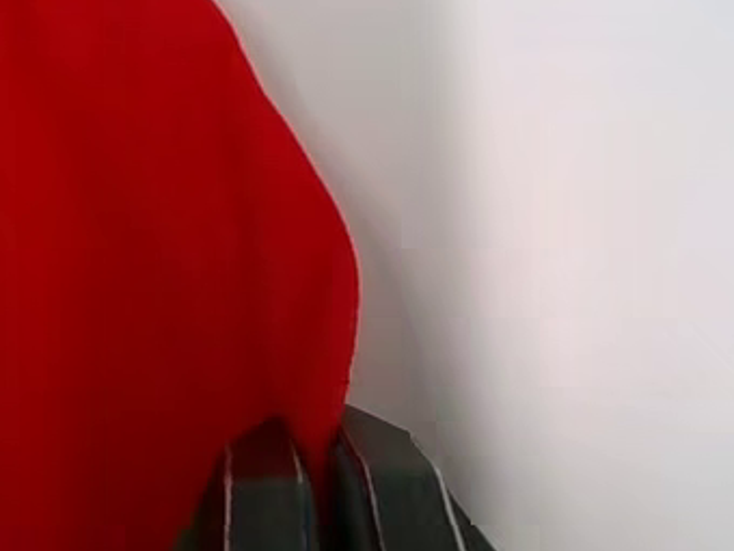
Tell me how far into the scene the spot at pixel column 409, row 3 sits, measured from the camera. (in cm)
Roughly 10.7 centimetres
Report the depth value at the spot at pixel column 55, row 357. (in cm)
Roughly 9.8 centimetres
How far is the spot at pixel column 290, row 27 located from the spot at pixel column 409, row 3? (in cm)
Roughly 1.5 centimetres
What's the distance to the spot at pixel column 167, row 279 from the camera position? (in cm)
Roughly 9.7 centimetres
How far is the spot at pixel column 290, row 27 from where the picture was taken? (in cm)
Roughly 10.8 centimetres
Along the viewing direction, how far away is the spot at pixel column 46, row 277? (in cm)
Roughly 9.9 centimetres
